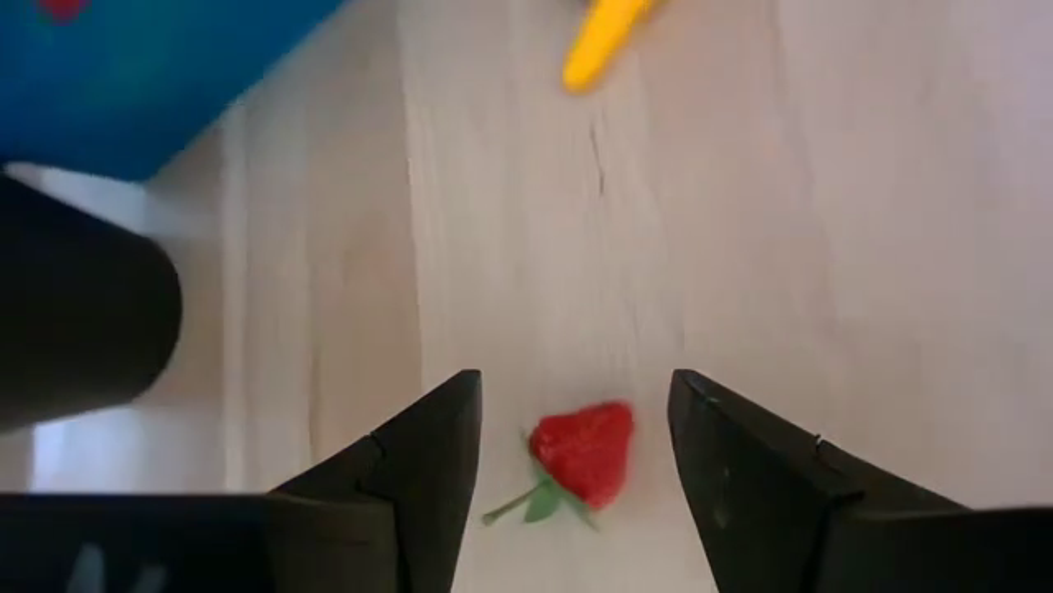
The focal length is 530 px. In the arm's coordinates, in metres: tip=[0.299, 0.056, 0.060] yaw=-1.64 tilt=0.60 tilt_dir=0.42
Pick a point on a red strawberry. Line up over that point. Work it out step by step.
Red strawberry: at (584, 453)
Where the gripper would land: (628, 395)
Offset right in the image ≈ -0.013 m
Offset up in the image ≈ -0.018 m
Image right, in the arm's axes = (cos(yaw), sin(yaw)) = (cos(-1.64), sin(-1.64)) = (-0.069, -0.998)
Image up, in the arm's axes = (-sin(yaw), cos(yaw)) = (0.998, -0.069)
Move = offset right · image right + offset up · image up = -0.013 · (-0.069, -0.998) + (-0.018) · (0.998, -0.069) = (-0.017, 0.014) m
Goal = tip + move = (0.299, 0.056) + (-0.017, 0.014) = (0.282, 0.070) m
Distance to move = √((-0.017)² + 0.014²) = 0.022 m
Lined up already (within 0.02 m)? 0.022 ≥ 0.02, so no
